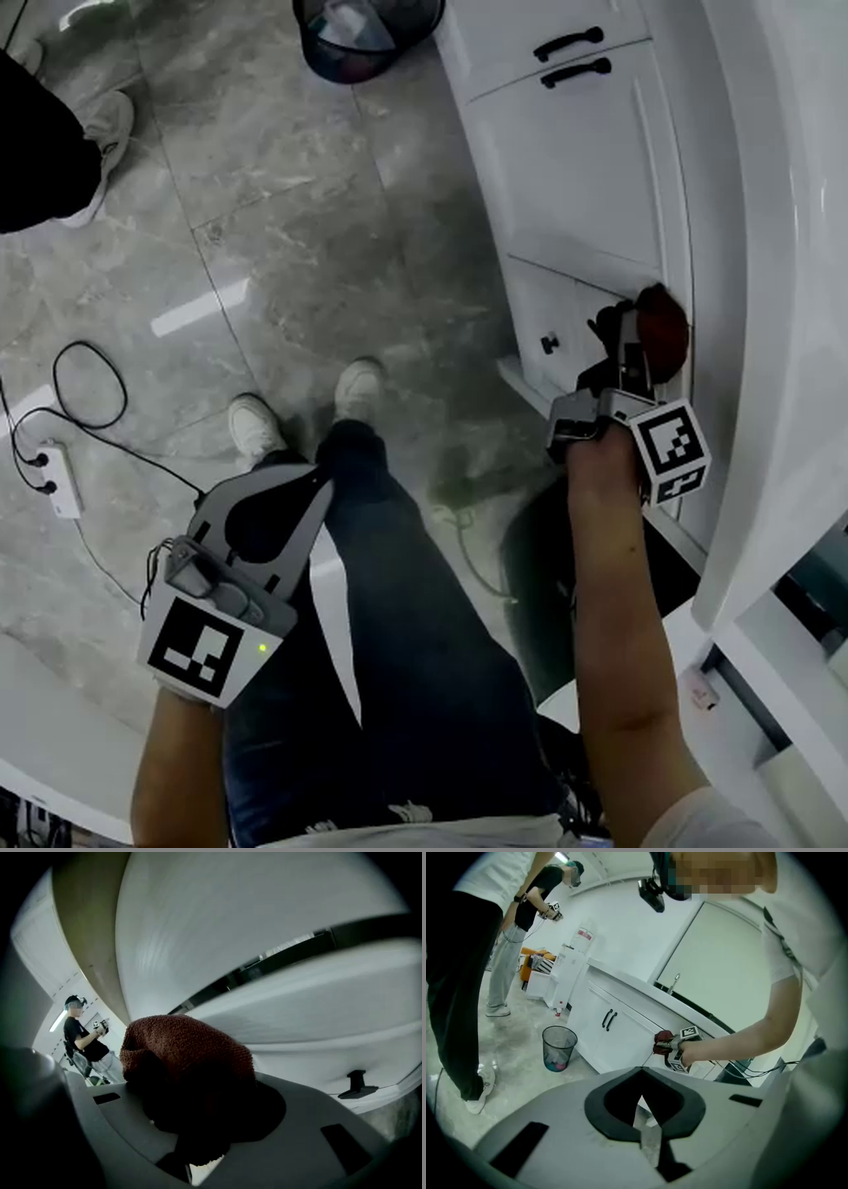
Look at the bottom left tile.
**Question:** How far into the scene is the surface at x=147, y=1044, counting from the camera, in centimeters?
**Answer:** The surface at x=147, y=1044 is at a depth of 8.5 centimeters.

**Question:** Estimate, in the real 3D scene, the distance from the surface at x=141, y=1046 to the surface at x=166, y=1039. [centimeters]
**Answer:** distance from the surface at x=141, y=1046 to the surface at x=166, y=1039 is roughly 3.2 centimeters

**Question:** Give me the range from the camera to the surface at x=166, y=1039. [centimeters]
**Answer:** The surface at x=166, y=1039 has a depth from the camera of 8.3 centimeters.

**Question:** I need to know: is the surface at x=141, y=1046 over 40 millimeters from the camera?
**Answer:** yes

